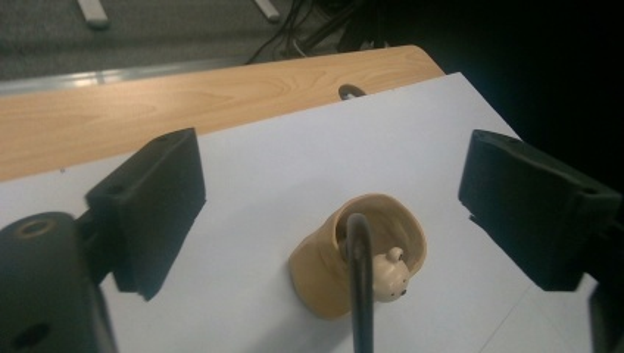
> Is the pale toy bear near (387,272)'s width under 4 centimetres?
yep
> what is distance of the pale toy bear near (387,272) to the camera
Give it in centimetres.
roughly 18.0 centimetres
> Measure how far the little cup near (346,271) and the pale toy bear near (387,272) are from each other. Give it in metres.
roughly 0.030 metres
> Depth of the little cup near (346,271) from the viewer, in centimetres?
roughly 20.0 centimetres
